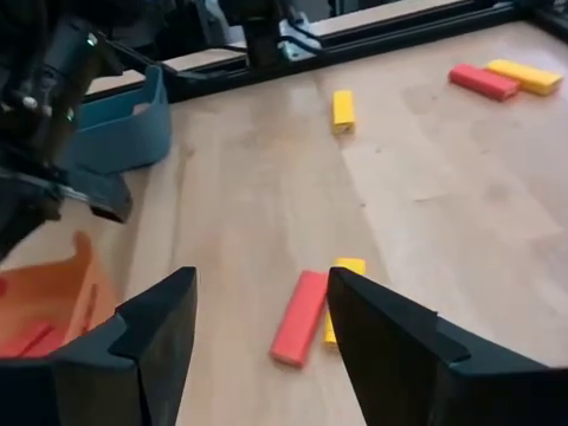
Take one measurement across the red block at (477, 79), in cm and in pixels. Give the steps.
True span ≈ 7.5 cm
Edges: (451, 70), (515, 94)
Apparent span = √((515 - 451)² + (94 - 70)²) = 68 px
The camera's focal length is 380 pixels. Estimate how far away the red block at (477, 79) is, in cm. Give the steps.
Distance = focal length × true span / apparent span = 380 × 7.5 / 68 = 41.9 cm
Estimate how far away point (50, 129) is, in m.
0.253
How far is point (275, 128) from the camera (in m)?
0.499
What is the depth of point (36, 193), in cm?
24.0
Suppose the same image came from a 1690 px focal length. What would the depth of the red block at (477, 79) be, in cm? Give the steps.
Distance = focal length × true span / apparent span = 1690 × 7.5 / 68 = 186.4 cm
